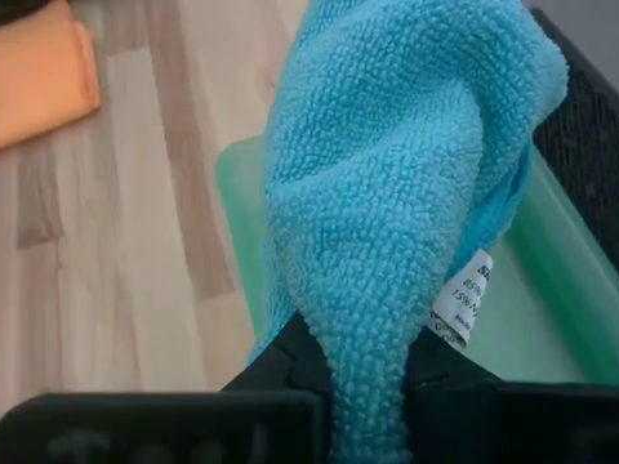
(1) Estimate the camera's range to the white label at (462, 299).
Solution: The estimated depth of the white label at (462, 299) from the camera is 106 millimetres.
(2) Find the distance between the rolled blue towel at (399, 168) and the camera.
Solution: From the look of it, the rolled blue towel at (399, 168) is 91 millimetres from the camera.
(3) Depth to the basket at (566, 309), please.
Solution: The basket at (566, 309) is at a depth of 233 millimetres.
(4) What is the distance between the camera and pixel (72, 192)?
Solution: The z-distance from the camera to pixel (72, 192) is 328 millimetres.
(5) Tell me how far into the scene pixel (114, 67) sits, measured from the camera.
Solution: The distance from the camera to pixel (114, 67) is 385 millimetres.
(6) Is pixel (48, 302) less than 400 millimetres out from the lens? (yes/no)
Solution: Yes.
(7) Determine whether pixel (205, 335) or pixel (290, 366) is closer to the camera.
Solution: Of pixel (205, 335) and pixel (290, 366), nearest the camera position is pixel (290, 366).
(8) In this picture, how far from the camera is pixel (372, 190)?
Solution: From the look of it, pixel (372, 190) is 89 millimetres from the camera.
